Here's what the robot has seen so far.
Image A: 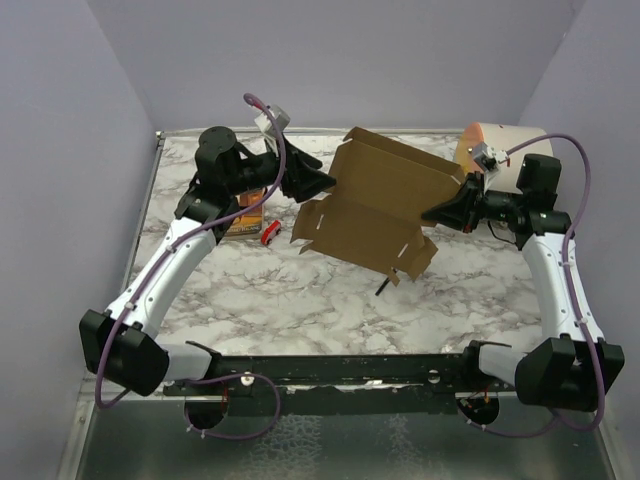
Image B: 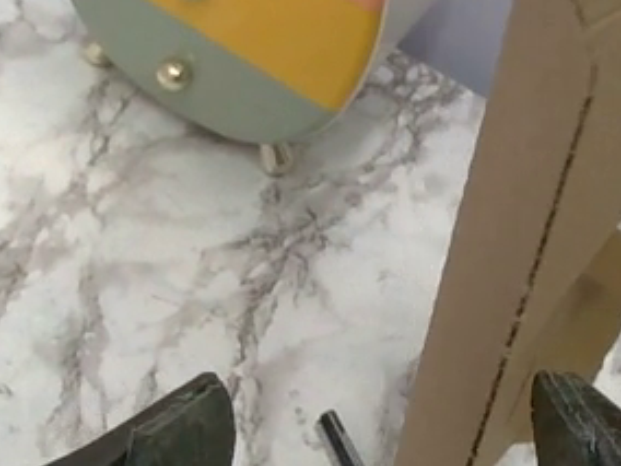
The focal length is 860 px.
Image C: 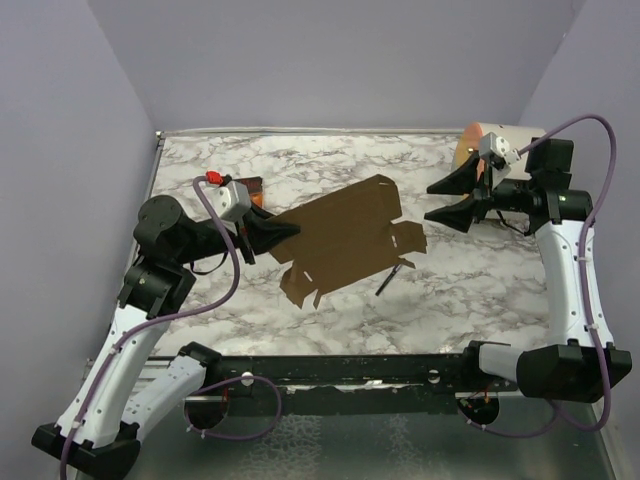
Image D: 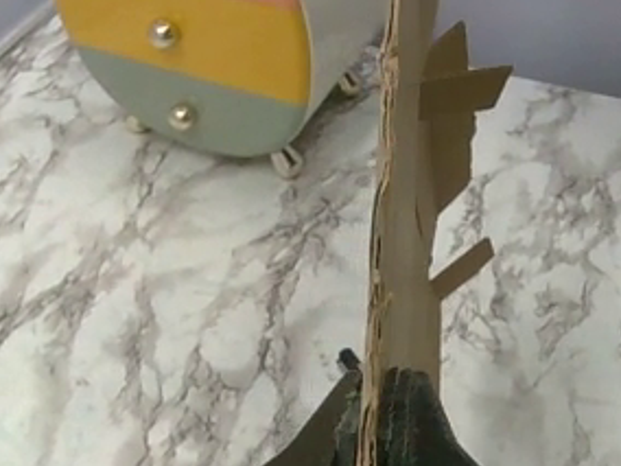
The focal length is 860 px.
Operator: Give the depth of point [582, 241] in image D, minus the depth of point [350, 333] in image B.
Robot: 97 mm
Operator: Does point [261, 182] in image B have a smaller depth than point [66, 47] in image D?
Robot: yes
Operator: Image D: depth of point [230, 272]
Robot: about 681 mm
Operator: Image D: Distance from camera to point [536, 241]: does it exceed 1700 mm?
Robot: no
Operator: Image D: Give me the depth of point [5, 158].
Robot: about 797 mm
